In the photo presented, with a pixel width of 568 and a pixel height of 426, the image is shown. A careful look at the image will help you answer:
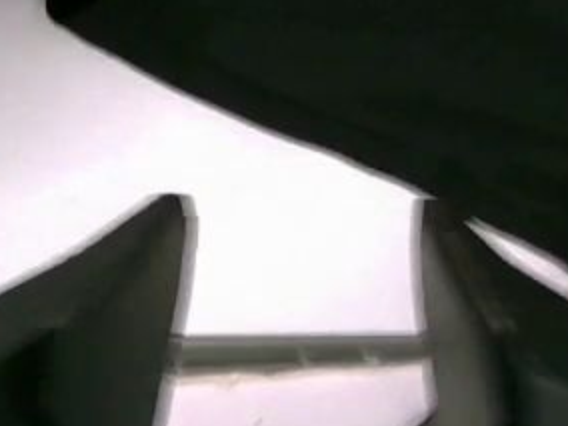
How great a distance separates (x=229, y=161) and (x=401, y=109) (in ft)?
0.216

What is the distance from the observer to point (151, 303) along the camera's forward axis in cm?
12.1

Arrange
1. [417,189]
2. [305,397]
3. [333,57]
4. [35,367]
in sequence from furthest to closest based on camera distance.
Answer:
[305,397], [417,189], [333,57], [35,367]

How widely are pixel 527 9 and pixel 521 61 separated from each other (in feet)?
0.090

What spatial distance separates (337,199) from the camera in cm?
32.5

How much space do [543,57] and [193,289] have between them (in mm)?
171

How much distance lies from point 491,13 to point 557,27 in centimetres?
3.8

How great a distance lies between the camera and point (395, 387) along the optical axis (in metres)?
0.544

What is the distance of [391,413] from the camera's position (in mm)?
587

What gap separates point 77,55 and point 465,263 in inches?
5.50

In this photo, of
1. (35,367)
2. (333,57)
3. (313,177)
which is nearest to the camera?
(35,367)

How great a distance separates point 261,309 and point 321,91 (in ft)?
0.484

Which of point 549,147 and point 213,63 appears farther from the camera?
point 549,147

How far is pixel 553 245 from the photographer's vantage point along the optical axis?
0.453 meters

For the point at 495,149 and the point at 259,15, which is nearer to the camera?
the point at 259,15

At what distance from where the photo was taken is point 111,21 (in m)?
0.202

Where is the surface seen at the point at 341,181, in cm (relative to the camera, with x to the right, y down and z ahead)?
(2.4, -1.3, 31.5)

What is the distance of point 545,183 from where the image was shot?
0.380 metres

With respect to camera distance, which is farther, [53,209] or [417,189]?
[417,189]

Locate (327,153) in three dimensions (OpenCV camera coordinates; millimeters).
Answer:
(17, -23, 295)

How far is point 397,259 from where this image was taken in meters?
0.395

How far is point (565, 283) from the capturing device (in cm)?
53.1

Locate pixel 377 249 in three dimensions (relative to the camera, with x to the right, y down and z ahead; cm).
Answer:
(4.6, 1.7, 37.8)
